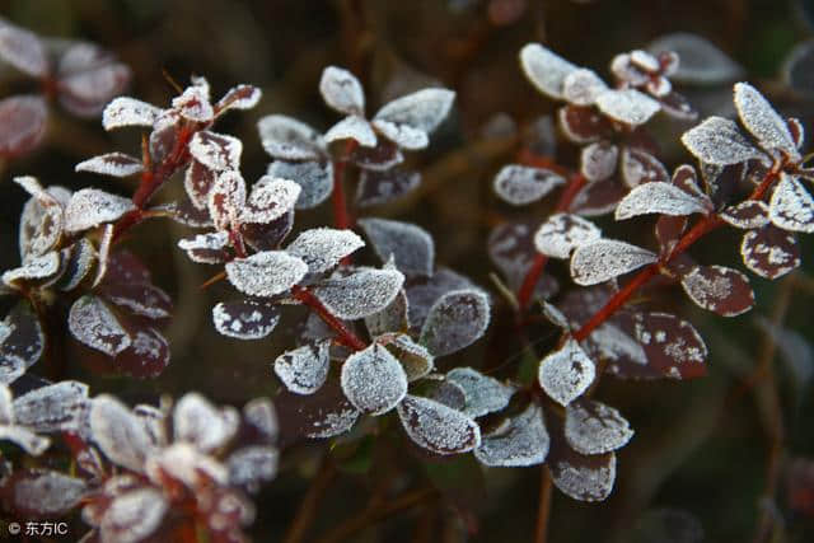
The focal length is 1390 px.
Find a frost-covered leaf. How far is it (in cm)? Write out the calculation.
Location: (659, 201)
Edges: (620, 202), (706, 202)
Apparent size = 706 - 620 = 86 px
True size ≈ 1.9 cm
Distance from the camera = focal length × true size / apparent size = 1390 × 1.9 / 86 = 30.7 cm
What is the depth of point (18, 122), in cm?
39.1
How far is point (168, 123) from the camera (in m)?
0.31
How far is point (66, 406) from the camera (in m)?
0.29
